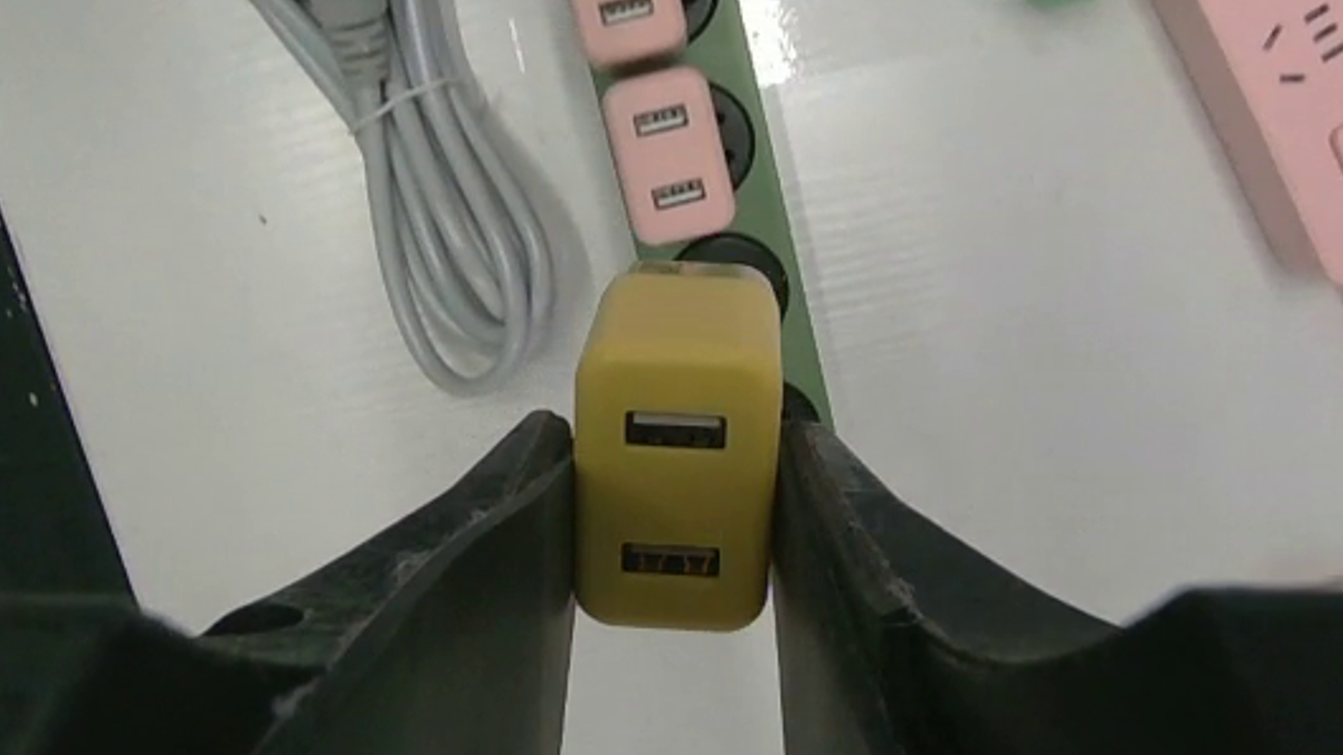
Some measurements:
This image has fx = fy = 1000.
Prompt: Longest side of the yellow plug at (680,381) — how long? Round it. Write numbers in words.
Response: Five centimetres

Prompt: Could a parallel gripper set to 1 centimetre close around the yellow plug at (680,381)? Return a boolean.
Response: False

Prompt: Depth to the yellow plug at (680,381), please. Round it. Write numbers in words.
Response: Twelve centimetres

